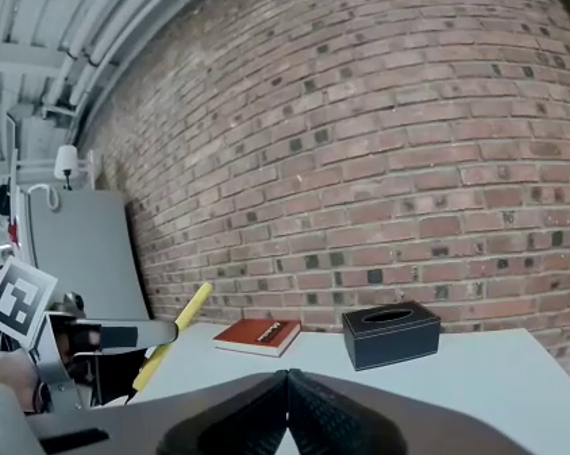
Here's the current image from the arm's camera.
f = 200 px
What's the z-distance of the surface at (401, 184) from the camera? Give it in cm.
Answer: 47.3 centimetres
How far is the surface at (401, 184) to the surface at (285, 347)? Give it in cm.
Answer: 53.1 centimetres
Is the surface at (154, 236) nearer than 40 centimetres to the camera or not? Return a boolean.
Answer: False
